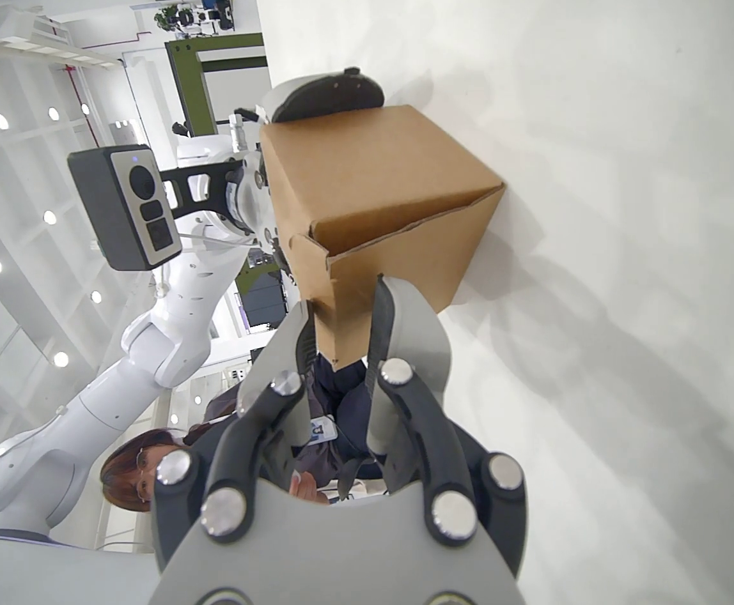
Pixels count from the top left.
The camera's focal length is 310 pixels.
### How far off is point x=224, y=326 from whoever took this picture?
Approximately 232.0 inches

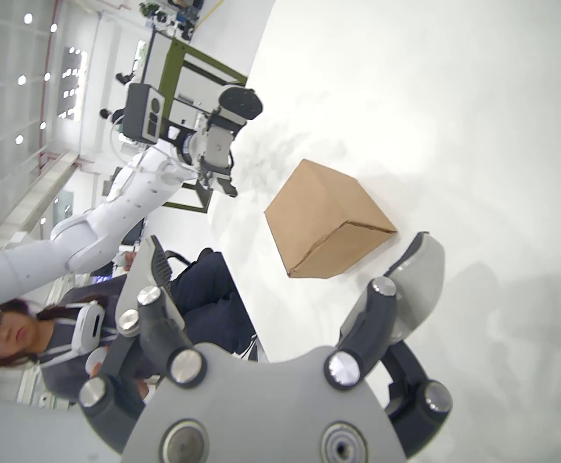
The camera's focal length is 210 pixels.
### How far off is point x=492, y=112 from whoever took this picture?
Approximately 5.6 inches

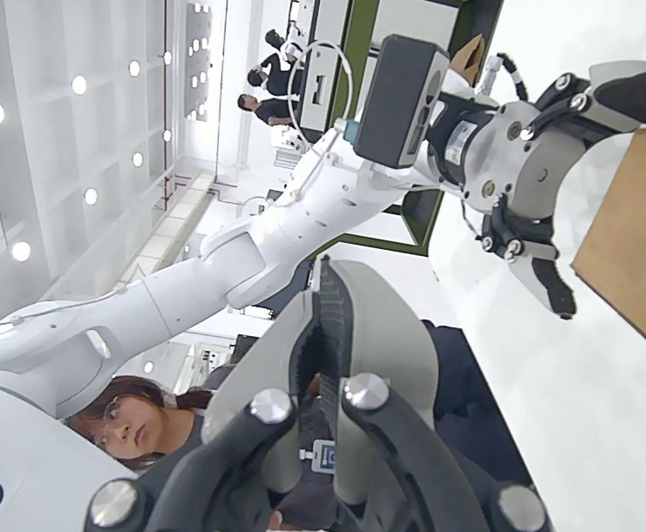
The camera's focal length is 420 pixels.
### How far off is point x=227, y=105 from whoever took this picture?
Approximately 275.7 inches

